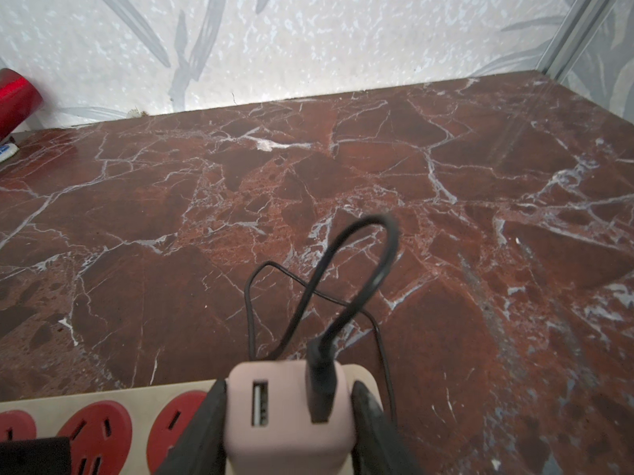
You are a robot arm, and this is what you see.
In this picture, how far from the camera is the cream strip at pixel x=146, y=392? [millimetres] Depth: 126 mm.
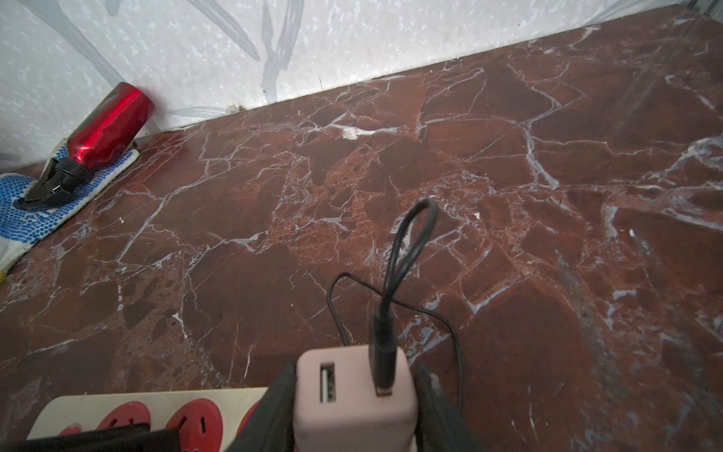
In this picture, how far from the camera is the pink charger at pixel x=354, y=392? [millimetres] Depth: 80 mm.
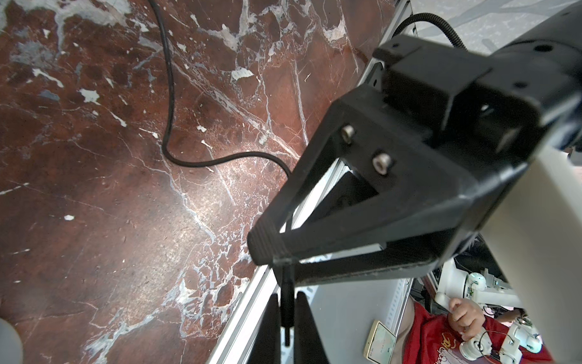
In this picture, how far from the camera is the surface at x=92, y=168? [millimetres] Depth: 154 mm.
